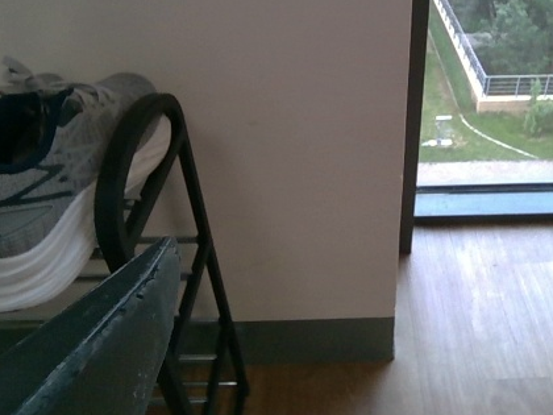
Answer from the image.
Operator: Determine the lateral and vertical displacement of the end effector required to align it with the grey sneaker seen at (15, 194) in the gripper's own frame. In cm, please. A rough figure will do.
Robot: left by 23, then down by 13
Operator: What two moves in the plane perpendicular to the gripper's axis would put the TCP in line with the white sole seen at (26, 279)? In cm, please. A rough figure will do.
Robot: left by 23, then down by 19
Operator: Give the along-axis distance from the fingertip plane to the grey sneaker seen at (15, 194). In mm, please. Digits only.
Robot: 193
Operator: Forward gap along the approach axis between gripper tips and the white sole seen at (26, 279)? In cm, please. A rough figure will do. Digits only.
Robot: 18
